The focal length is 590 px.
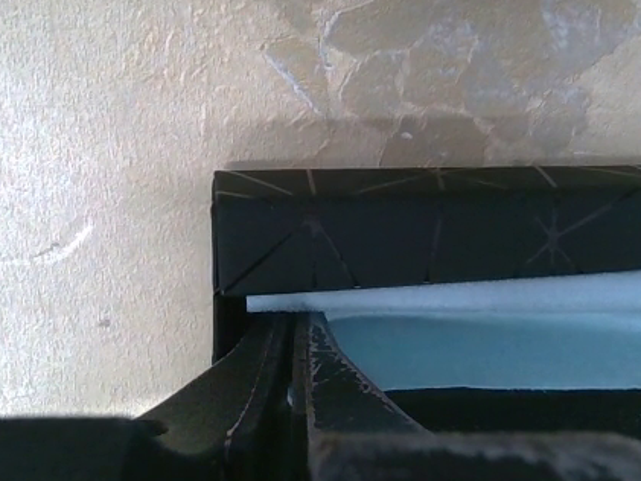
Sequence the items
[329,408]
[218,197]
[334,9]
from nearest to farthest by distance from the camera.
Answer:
[329,408], [218,197], [334,9]

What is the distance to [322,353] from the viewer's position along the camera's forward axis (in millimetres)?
106

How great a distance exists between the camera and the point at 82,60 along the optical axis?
132mm

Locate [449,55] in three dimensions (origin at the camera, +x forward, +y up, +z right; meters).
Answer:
(0.147, 0.047, 0.033)

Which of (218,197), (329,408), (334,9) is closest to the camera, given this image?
(329,408)

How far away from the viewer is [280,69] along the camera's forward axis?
141mm

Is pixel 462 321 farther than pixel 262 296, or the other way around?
pixel 462 321

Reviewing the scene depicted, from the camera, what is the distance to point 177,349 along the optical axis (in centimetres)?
15.4

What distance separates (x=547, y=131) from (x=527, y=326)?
0.171 ft

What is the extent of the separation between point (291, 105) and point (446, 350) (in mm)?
72

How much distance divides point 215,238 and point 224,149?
0.032 m

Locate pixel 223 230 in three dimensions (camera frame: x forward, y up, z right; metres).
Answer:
(0.118, 0.002, -0.019)

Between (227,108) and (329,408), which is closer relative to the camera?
(329,408)

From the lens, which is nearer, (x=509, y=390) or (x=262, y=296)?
(x=262, y=296)

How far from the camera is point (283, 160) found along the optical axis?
146 millimetres

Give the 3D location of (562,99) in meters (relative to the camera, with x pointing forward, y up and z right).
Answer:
(0.155, 0.038, 0.065)

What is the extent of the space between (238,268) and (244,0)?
6.3 centimetres

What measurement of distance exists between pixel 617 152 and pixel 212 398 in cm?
13.3

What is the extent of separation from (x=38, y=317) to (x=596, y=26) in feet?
0.525

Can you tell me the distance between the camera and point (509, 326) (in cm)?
15.2

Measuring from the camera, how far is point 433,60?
0.147 meters

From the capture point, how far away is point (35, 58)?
13.1 centimetres

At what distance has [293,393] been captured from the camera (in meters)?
0.091
